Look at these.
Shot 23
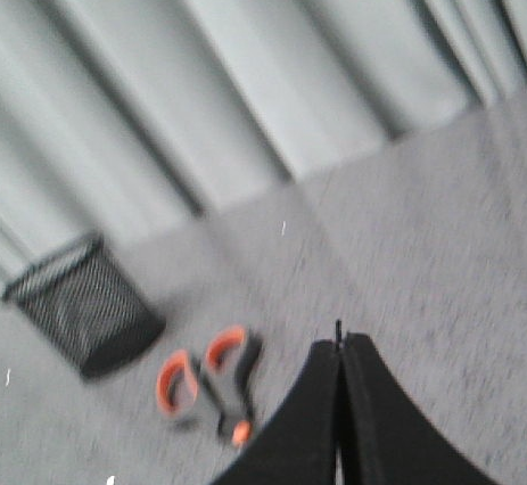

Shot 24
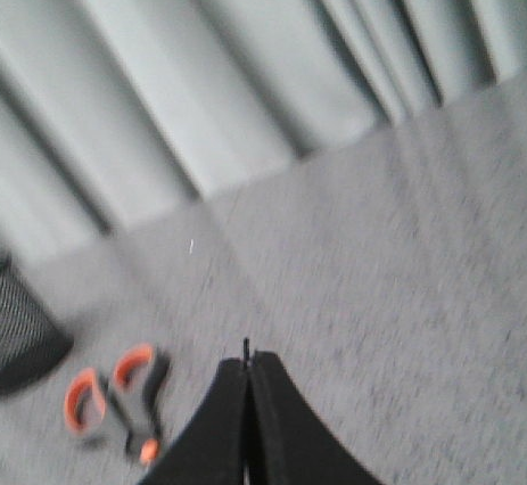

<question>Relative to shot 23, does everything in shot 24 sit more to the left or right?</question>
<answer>Left.</answer>
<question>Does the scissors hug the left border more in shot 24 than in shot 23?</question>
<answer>Yes.</answer>
